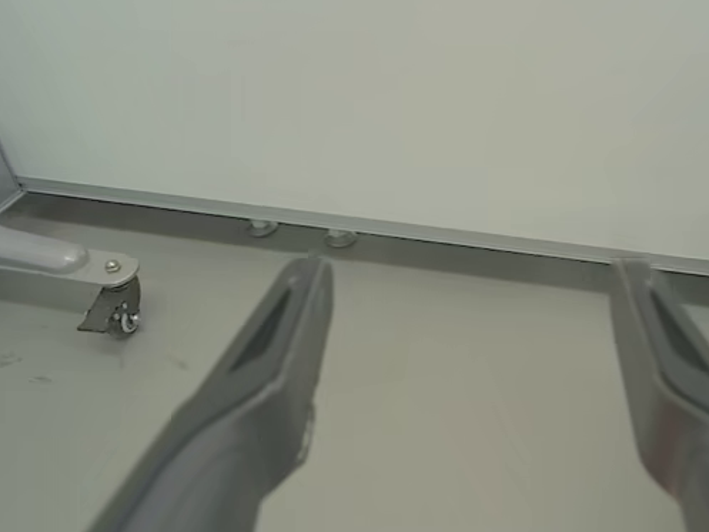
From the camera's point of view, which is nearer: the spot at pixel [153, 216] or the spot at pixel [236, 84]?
the spot at pixel [236, 84]
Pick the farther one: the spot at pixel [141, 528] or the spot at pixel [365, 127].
the spot at pixel [365, 127]
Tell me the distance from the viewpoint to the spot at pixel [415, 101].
64.4 centimeters
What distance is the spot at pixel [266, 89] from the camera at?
68.7 centimeters
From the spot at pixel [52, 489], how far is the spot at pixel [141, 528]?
63.6 centimeters
